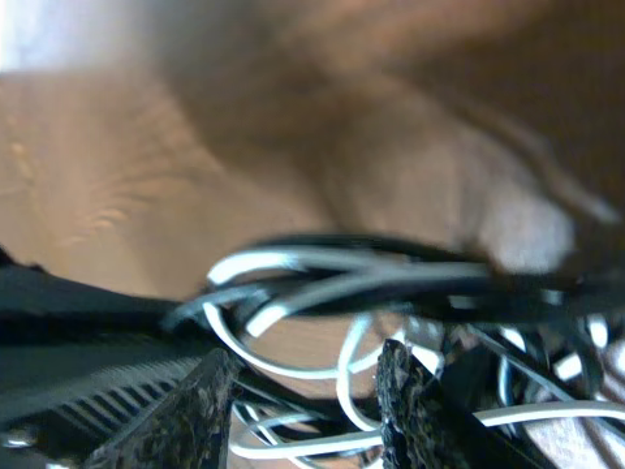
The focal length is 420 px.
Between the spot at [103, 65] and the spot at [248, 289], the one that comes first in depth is the spot at [248, 289].
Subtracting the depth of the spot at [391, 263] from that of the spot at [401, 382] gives -4cm.
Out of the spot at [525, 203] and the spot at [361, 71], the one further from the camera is the spot at [361, 71].
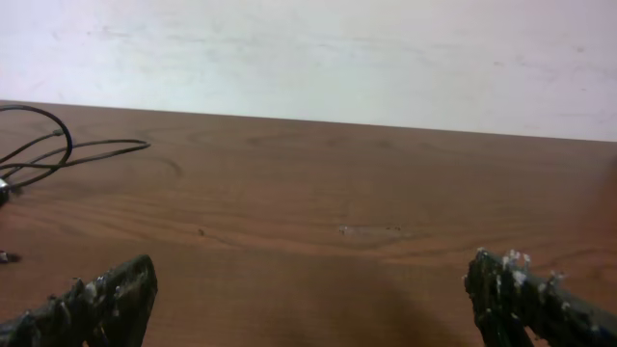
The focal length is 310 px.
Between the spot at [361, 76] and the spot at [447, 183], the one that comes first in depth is the spot at [447, 183].
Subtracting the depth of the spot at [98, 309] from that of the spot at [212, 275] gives 23cm.
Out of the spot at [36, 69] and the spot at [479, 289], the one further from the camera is the spot at [36, 69].
